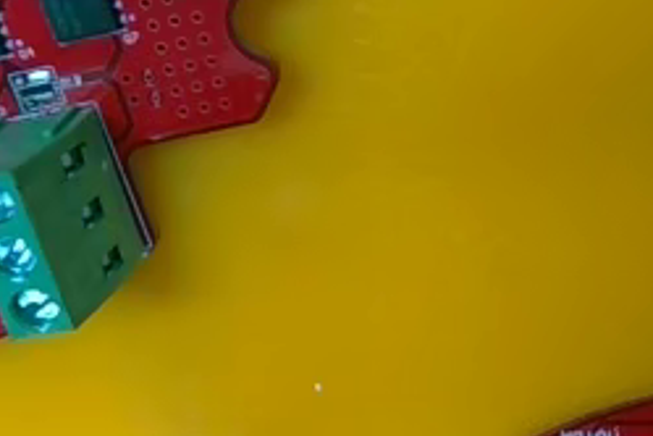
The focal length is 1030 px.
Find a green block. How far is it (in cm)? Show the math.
Position in the image: (48, 224)
Opposite edges: (8, 119), (88, 314)
Span in pixels = sqrt((88 - 8)**2 + (314 - 119)**2) = 211 px
Actual span ~ 1.9 cm
Distance = focal length * actual span / span in pixels = 1030 * 1.9 / 211 = 9.3 cm
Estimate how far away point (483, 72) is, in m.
0.096
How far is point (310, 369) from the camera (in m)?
0.106
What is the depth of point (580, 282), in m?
0.102
